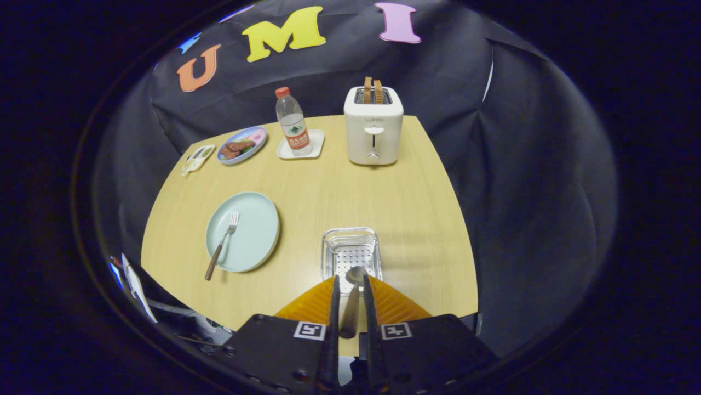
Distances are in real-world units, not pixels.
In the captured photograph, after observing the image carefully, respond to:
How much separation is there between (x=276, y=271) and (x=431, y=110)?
2.744 ft

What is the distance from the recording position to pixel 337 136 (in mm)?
519

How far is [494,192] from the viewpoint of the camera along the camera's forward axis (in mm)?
612

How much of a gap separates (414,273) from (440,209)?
0.547ft

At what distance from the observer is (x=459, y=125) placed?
0.651 metres

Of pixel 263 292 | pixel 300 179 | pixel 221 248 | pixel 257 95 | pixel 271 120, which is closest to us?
pixel 263 292

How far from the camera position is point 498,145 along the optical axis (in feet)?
1.712

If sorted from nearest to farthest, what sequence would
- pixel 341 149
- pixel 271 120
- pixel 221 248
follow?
1. pixel 221 248
2. pixel 341 149
3. pixel 271 120

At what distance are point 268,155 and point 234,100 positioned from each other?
489mm

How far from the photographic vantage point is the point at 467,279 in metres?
0.246

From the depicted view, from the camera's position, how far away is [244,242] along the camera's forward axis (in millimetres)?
318

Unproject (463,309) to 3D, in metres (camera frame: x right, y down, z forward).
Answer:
(0.191, 0.219, 0.208)

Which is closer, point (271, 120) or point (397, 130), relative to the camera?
point (397, 130)

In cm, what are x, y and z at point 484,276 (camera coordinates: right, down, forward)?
(68.3, 45.5, 65.4)

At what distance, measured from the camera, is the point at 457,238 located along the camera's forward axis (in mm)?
301

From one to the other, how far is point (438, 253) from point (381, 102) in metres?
0.377

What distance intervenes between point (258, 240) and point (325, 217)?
15.5 centimetres

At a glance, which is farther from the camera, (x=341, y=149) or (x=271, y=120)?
(x=271, y=120)

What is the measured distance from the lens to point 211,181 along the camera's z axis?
444 millimetres

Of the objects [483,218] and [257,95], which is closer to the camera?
[257,95]

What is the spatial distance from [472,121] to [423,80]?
0.326 m

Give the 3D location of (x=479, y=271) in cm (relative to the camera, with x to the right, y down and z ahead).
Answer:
(67.8, 44.1, 70.9)

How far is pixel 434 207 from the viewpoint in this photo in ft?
1.156
